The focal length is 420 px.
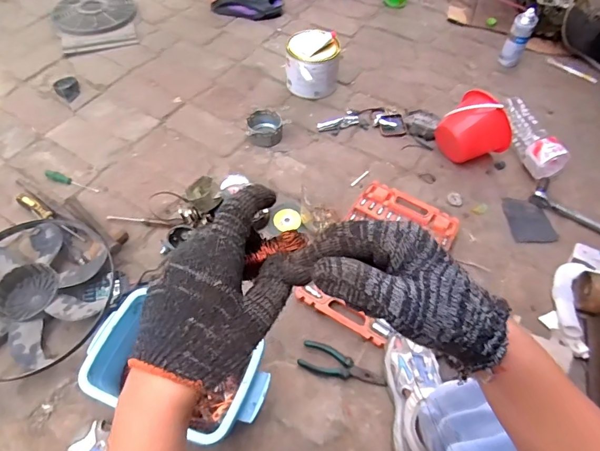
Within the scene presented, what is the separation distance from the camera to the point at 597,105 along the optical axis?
1.326 metres

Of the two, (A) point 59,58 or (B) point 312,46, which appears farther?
(A) point 59,58

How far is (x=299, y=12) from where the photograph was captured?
1592 mm

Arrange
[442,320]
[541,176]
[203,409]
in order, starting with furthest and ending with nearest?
[541,176] > [203,409] > [442,320]

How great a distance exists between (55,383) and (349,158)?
858mm

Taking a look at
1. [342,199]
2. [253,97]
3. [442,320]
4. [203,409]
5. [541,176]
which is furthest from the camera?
[253,97]

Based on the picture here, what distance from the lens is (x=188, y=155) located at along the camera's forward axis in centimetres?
117.3

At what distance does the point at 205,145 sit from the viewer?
1.189 meters

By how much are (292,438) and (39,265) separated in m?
0.658

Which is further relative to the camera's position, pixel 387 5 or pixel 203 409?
pixel 387 5

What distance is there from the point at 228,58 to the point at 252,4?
27.7 centimetres

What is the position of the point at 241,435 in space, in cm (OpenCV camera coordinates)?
(-11.0, 39.7, 79.6)

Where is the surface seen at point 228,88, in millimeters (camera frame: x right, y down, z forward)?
(-230, -437, 1350)

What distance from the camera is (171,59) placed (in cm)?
141.4

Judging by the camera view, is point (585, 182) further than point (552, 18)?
No

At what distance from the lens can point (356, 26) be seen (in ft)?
5.029

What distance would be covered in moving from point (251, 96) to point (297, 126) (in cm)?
21.2

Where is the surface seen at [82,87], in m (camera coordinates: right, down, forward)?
(-0.678, -0.430, 1.318)

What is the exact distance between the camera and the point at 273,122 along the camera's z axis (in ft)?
3.954

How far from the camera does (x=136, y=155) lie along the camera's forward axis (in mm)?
1164

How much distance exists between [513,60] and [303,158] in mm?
835

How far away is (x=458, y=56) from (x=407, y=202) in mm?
678

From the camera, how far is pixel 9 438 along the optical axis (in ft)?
2.539
